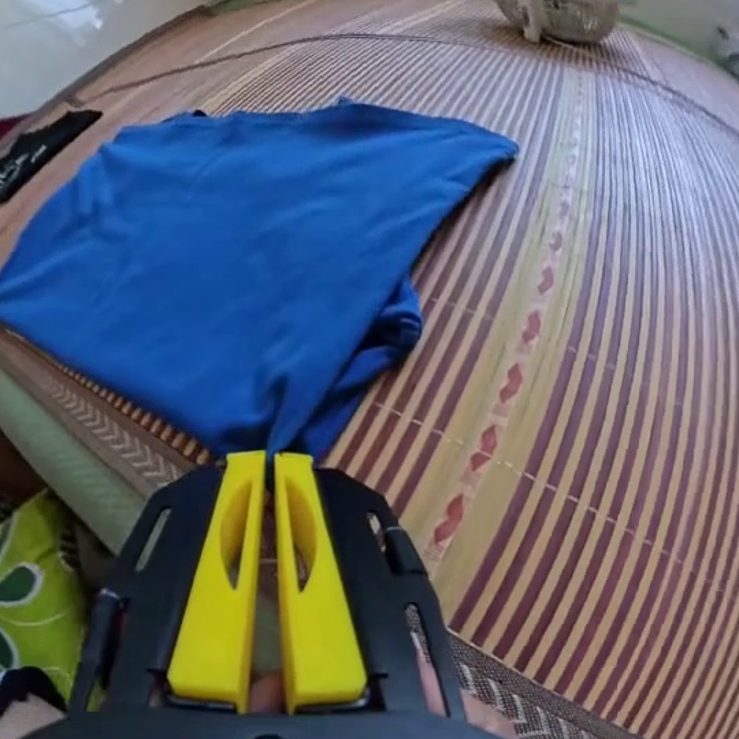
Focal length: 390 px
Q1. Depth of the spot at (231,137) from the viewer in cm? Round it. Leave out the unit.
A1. 48

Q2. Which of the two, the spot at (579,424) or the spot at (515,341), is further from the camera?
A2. spot at (515,341)

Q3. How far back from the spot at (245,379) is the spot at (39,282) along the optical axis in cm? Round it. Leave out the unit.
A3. 13

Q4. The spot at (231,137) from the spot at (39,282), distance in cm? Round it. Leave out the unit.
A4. 34

